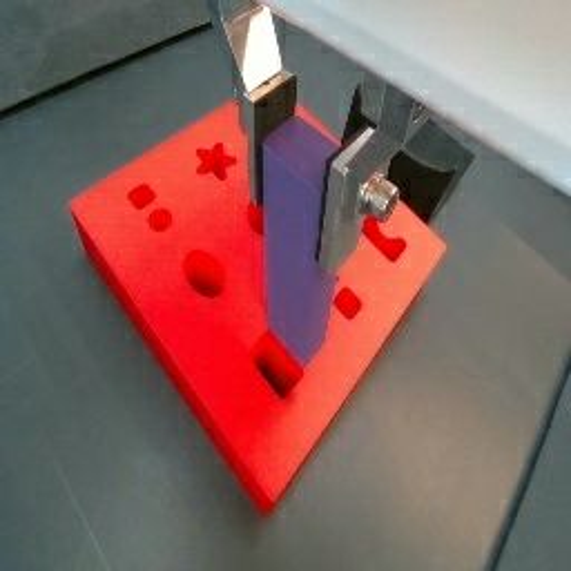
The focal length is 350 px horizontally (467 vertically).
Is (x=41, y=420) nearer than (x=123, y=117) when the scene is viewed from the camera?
Yes

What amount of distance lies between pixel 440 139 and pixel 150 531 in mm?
423

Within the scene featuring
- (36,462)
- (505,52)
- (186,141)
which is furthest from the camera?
(186,141)

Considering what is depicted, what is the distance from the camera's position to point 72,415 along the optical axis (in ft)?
0.827

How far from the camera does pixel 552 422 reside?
0.989 feet

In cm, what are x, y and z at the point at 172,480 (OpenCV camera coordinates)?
(-7.5, 10.2, 24.5)

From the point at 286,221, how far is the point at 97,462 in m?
0.198

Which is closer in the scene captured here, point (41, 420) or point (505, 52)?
point (505, 52)

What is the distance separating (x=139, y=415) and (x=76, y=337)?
7.3 cm

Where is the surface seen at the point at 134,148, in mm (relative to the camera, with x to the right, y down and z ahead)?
(-155, -113, 374)

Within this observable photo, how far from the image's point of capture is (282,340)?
202mm

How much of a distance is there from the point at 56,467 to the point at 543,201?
1.836 feet

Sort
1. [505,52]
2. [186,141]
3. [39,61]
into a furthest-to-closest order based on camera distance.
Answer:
[39,61] > [186,141] > [505,52]

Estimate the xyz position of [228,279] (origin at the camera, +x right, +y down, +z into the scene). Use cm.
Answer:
(-3.8, -0.5, 26.2)

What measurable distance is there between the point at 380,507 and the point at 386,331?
0.098m

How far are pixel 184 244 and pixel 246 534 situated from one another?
16.3 centimetres

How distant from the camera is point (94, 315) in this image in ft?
0.943

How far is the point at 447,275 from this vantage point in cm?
36.4

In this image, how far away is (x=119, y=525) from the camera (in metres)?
0.228

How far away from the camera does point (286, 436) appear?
0.221 metres

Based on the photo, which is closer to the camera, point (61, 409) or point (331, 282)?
point (331, 282)

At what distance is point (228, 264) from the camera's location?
0.880 ft

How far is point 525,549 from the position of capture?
0.248 m
